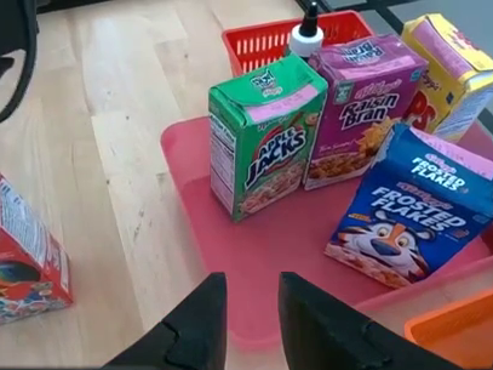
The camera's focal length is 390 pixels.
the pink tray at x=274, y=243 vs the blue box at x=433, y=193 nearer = blue box
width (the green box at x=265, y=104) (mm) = 80
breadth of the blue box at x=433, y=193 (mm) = 71
